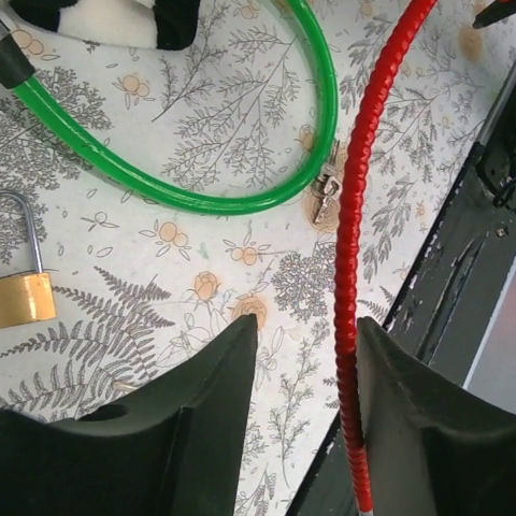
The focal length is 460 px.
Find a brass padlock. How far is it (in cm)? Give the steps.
Position in the image: (20, 296)
Endpoints: (1, 190), (24, 322)
Apparent span = √((24 − 1)² + (322 − 190)²) = 134 px
Actual span ≈ 7.3 cm
Depth = focal length × actual span ÷ apparent span = 460 × 7.3 ÷ 134 = 25.1 cm
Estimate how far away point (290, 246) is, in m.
0.354
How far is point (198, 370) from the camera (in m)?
0.095
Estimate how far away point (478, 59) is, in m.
0.485
